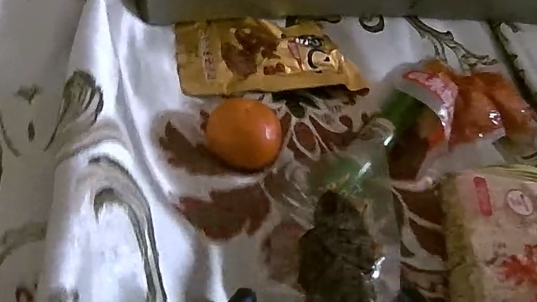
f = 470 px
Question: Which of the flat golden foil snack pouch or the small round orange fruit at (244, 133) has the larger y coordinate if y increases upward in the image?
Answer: The flat golden foil snack pouch.

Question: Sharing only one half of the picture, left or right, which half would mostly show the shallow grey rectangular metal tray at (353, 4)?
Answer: Right.

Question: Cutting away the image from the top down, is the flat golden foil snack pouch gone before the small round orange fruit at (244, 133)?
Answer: Yes.

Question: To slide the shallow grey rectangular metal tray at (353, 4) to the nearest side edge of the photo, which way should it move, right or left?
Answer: Right.

